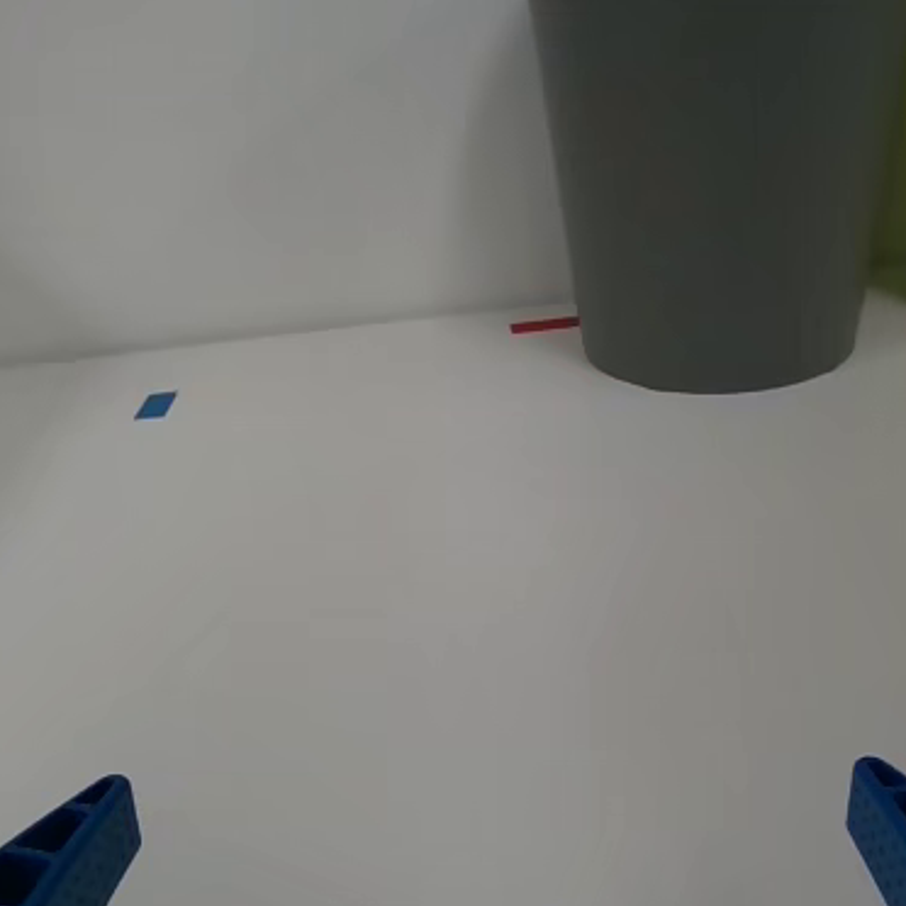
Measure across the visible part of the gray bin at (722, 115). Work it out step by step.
Real size ≈ 16.4 cm
Opposite edges: (556, 161), (896, 116)
Size in the image = √((896 - 556)² + (161 - 116)²) = 343 px
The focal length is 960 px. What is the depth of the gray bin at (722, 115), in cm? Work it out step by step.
Distance from the camera = focal length × real size / size in the image = 960 × 16.4 / 343 = 45.9 cm
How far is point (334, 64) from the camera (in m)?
0.571
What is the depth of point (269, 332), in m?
0.658
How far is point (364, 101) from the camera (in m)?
0.582
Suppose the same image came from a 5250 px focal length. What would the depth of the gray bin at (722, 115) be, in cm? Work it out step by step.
Distance from the camera = focal length × real size / size in the image = 5250 × 16.4 / 343 = 251.0 cm
